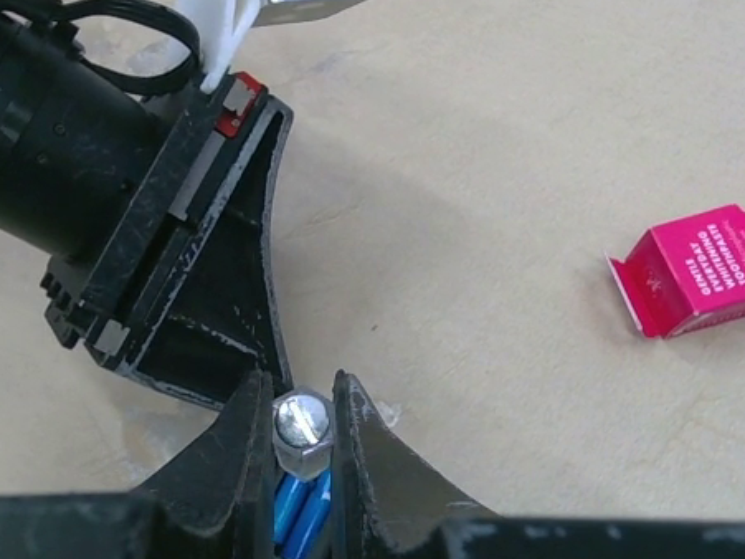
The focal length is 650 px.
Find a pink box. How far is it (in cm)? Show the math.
Pixel: (714, 267)
Edges: (712, 210), (741, 317)
Apparent size = √((741 − 712)² + (317 − 210)²) = 111 px
True size ≈ 4.1 cm
Distance from the camera = focal length × true size / apparent size = 650 × 4.1 / 111 = 24.0 cm
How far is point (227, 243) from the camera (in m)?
0.212
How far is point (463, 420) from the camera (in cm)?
25.5
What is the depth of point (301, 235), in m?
0.301
